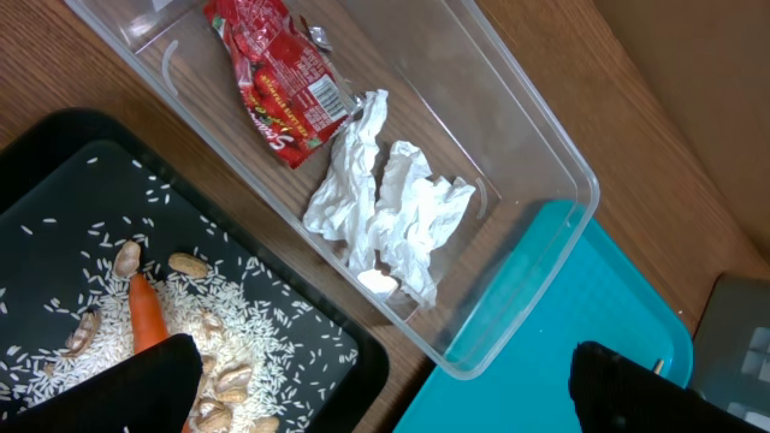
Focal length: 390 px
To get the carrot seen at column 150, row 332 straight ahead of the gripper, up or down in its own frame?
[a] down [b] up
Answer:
a
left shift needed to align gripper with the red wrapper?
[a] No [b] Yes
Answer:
b
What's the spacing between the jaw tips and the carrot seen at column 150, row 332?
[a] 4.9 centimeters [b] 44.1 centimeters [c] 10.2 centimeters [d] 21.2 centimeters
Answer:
d
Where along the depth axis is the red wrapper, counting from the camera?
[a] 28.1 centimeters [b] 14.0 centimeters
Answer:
a
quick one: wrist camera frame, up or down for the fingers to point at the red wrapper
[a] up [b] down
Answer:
a
